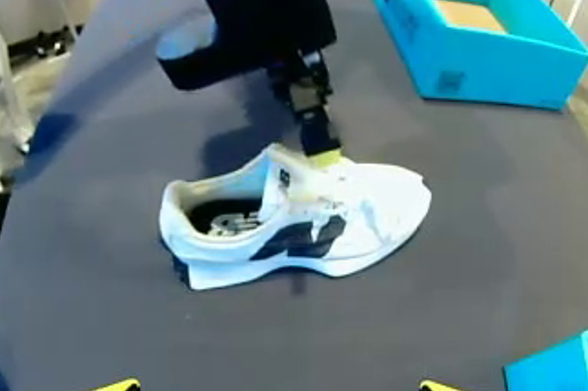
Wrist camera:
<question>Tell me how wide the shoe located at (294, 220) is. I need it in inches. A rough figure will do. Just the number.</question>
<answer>5</answer>
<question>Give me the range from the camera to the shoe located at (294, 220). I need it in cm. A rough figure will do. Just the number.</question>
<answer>35</answer>
